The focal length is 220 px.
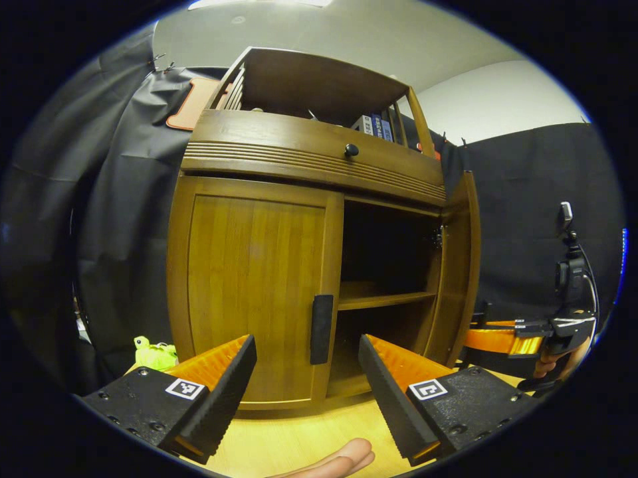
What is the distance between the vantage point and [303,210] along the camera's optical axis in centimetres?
32.3

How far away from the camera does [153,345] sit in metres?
0.313

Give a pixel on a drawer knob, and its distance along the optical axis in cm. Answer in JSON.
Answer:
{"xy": [351, 151], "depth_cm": 33.5}

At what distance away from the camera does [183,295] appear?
0.251 m

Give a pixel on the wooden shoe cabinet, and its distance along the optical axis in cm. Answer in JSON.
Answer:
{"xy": [256, 153], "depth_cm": 29.7}

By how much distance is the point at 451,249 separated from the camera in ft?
1.296

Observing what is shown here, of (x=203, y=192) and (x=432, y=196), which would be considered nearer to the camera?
(x=203, y=192)

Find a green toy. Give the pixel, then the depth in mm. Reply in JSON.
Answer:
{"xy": [153, 354], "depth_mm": 284}

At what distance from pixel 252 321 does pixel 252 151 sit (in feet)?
0.975

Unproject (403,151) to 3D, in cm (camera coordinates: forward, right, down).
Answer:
(40.4, 18.6, -21.6)

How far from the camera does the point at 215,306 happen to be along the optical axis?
26.9cm

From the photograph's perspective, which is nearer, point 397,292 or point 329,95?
point 397,292

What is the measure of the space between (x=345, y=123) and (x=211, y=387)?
90.4cm

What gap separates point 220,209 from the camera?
0.281 metres

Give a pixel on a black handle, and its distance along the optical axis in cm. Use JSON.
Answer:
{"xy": [320, 329], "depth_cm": 28.5}

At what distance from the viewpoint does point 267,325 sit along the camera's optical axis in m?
0.292

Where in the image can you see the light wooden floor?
(283, 431)

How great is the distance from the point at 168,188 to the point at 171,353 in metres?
0.538

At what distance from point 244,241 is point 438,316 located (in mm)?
446

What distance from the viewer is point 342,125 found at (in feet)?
2.354

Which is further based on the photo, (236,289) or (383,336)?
(383,336)

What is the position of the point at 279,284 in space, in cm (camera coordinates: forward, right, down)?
(30.3, -5.8, 7.6)

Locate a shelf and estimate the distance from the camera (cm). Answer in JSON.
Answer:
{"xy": [376, 300], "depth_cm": 37.8}
